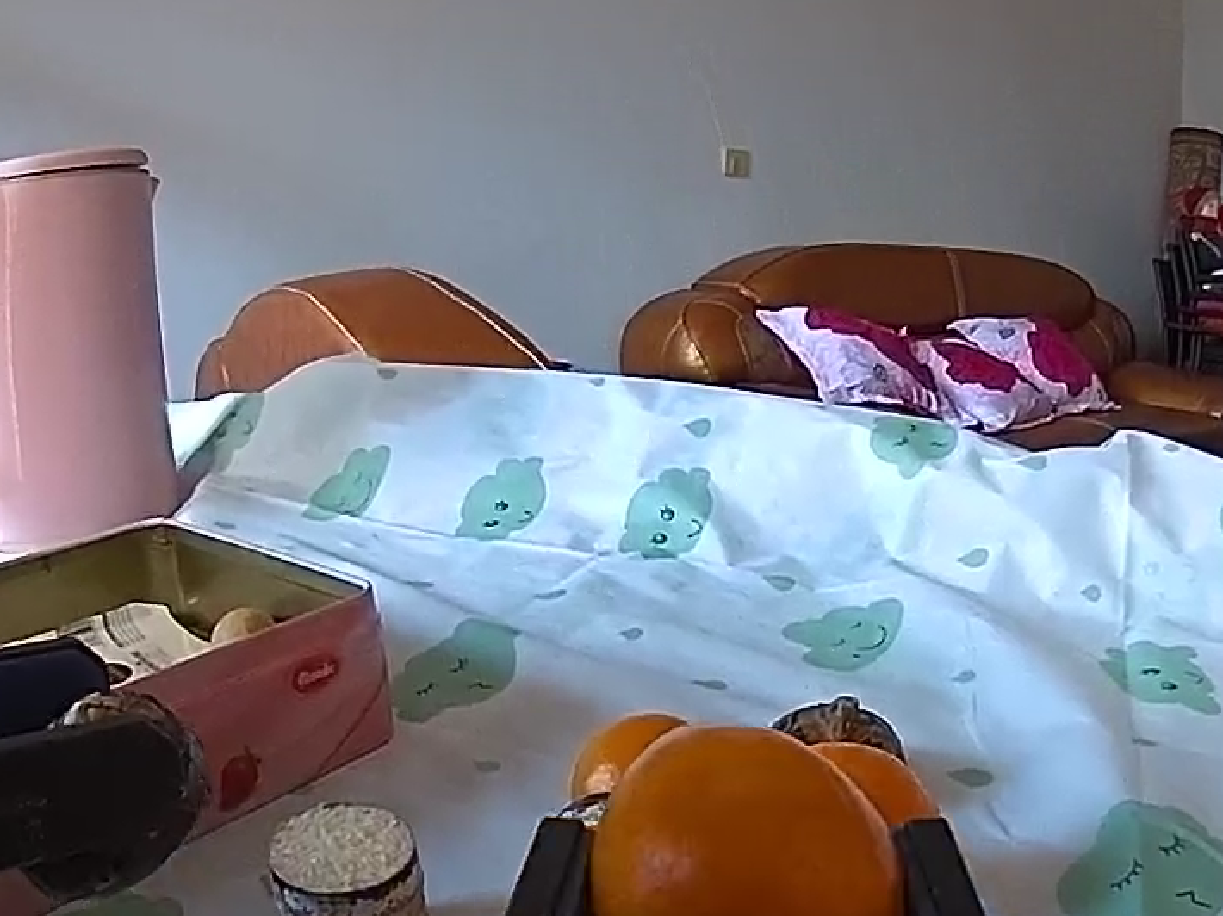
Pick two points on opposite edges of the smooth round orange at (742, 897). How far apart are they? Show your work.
Real size ≈ 3.1 cm
Edges: (591, 897), (901, 897)
Size in pixels = 901 − 591 = 310 px
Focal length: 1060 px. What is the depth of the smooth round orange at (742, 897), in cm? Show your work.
Distance = focal length × real size ÷ size in pixels = 1060 × 3.1 ÷ 310 = 10.6 cm
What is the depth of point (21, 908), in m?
0.208
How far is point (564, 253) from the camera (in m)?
2.796
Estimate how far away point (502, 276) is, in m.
2.705
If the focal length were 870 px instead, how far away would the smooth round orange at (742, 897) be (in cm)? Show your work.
Distance = focal length × real size ÷ size in pixels = 870 × 3.1 ÷ 310 = 8.7 cm
